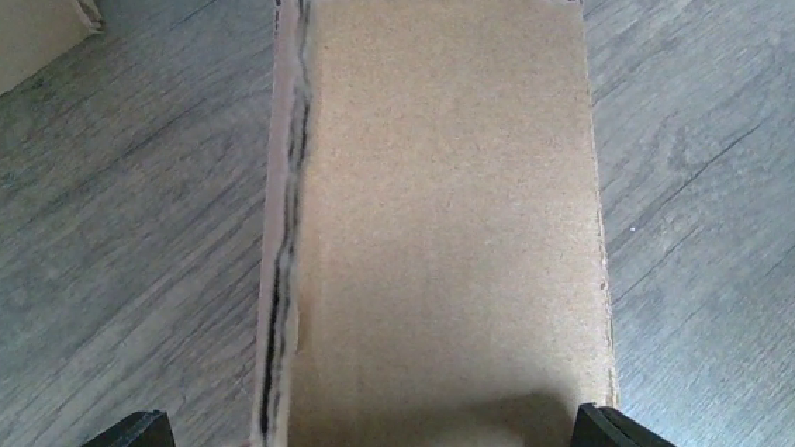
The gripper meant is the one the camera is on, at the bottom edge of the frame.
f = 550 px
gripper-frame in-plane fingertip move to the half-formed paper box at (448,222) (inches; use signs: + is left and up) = -0.5, 1.3
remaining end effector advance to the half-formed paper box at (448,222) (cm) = 1.9
